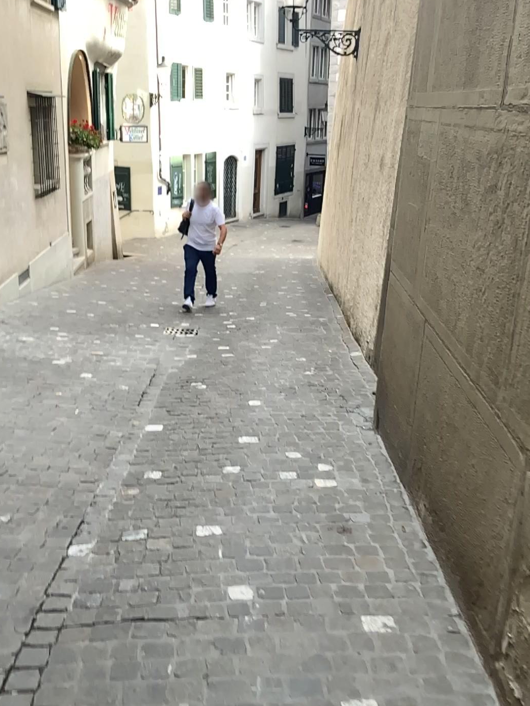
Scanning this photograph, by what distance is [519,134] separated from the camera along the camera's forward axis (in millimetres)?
2442

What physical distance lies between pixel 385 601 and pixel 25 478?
1.92 m

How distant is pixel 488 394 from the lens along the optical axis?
263 cm

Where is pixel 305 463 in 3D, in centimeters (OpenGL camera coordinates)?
(21, -58, -428)

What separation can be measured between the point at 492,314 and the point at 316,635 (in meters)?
1.18

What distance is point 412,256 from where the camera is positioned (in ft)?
13.7

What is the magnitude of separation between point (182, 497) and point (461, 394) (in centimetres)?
144

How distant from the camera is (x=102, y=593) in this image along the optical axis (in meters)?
2.86

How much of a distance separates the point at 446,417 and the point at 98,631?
1.52 meters

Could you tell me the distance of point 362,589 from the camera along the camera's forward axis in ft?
9.64

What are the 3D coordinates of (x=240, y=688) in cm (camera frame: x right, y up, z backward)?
(-7, -97, -234)

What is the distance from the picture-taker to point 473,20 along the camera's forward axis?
3.13 metres

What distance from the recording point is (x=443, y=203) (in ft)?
11.3

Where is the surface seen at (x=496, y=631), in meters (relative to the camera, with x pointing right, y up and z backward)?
(0.67, -0.81, -2.36)

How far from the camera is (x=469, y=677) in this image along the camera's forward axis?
242cm

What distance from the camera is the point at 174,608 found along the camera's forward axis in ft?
9.10
